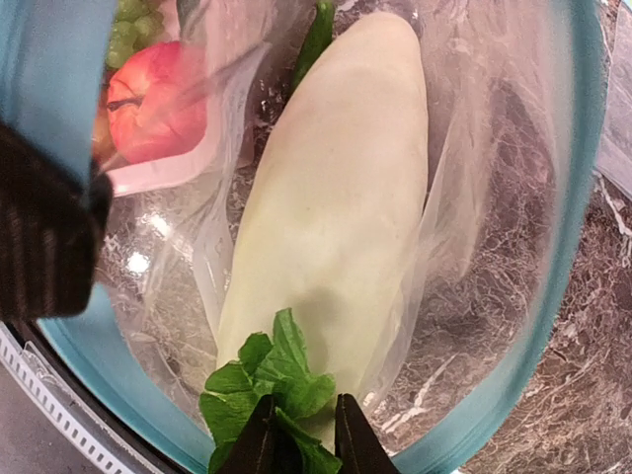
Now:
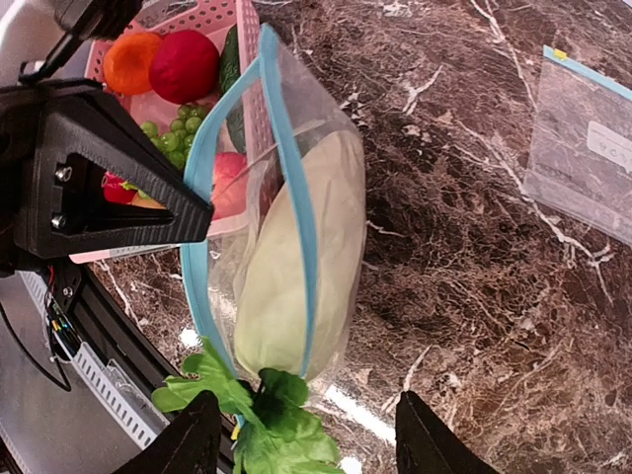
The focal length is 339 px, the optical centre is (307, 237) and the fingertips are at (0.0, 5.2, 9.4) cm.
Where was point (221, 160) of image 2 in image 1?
[158, 54]
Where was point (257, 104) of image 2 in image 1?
out of view
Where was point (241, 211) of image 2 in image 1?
[193, 146]
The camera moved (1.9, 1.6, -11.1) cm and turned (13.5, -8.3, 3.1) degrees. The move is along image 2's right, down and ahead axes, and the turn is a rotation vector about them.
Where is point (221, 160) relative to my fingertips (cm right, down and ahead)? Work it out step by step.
Match in image 1: (158, 54)
Lens distortion: too large to triangulate
Depth by eye: about 25.8 cm
Right of the camera: about -6.8 cm
Down from the camera: about -6.1 cm
From the fingertips = (right, down, depth) - fingertips = (-6.8, -6.1, 25.8) - (0.0, 5.2, 9.4) = (-6.8, -11.3, 16.4) cm
Between the fingers? no
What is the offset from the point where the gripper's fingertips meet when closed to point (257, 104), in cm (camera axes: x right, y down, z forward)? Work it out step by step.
Match in image 1: out of view, so can't triangulate
Depth by eye: about 25.5 cm
Right of the camera: about -4.0 cm
Down from the camera: about -10.7 cm
From the fingertips = (right, down, depth) - fingertips = (-4.0, -10.7, 25.5) - (0.0, 5.2, 9.4) = (-4.0, -15.9, 16.1) cm
Between the fingers? no
